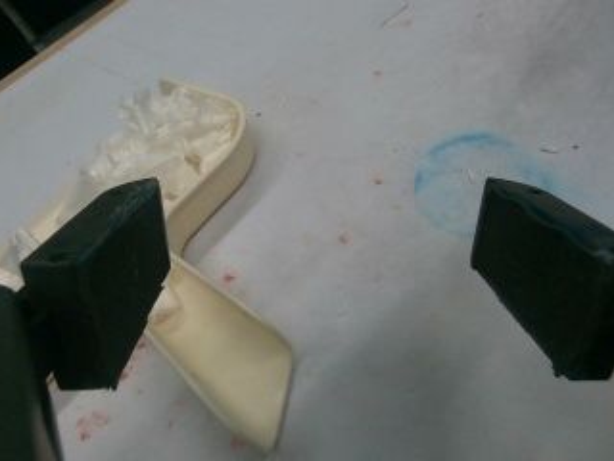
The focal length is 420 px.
In terms of distance to the camera, which is greater: the spot at pixel column 471, row 191 or the spot at pixel column 277, row 394?
=> The spot at pixel column 471, row 191 is farther.
For the log: distance between the spot at pixel column 296, row 398 and the spot at pixel column 471, row 191?
=> Approximately 9.2 cm.
What's the distance between the spot at pixel column 375, row 408 and the spot at pixel column 204, row 35?
=> Just about 27.4 cm.
What's the z-distance of the spot at pixel column 296, row 398 from the camera?
=> I'd estimate 12.2 cm.
Camera-to-spot at pixel column 135, row 35 range?
=> About 33.4 cm from the camera.
Let me know the depth of the spot at pixel column 375, row 408.
=> Somewhere near 11.5 cm.
How far away does the spot at pixel column 204, row 35 sit from the point where this was shot?
=> It's roughly 29.2 cm from the lens.
distance camera the spot at pixel column 469, row 244
=> The depth is 13.6 cm.
